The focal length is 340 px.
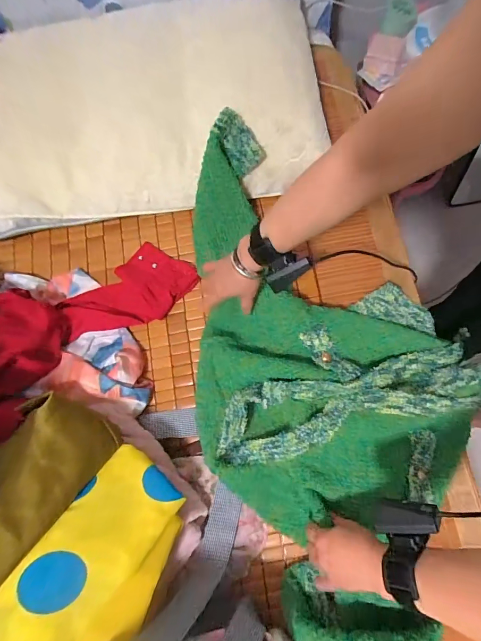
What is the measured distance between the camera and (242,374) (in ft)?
1.74

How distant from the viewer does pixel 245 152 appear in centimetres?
56.6

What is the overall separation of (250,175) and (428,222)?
2.593 feet

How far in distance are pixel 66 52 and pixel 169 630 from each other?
937 mm

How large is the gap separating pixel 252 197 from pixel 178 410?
16.30 inches

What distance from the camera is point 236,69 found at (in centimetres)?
56.4

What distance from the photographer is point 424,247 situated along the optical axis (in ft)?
3.72

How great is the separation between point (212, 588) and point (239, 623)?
56mm

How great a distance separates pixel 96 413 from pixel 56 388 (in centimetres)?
9.3

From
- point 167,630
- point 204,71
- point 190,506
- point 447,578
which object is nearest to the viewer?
point 447,578

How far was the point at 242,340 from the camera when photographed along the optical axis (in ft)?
1.88

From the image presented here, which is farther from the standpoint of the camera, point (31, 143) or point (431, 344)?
point (31, 143)

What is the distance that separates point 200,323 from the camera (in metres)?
0.62

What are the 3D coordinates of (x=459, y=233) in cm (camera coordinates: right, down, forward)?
(76.6, -30.2, 107.8)

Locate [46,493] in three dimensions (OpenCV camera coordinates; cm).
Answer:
(-22.7, 20.6, 43.6)

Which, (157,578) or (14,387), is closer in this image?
(157,578)

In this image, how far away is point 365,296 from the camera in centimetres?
58.5

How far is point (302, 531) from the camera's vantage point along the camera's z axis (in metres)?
0.49

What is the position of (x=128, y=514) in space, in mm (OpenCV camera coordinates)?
(-138, 249, 457)

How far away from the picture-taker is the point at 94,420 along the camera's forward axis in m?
0.52

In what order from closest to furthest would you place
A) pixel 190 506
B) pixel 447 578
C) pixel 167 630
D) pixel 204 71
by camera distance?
pixel 447 578, pixel 167 630, pixel 190 506, pixel 204 71

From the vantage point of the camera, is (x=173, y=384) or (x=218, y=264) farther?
(x=173, y=384)

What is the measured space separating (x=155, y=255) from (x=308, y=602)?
60.2cm
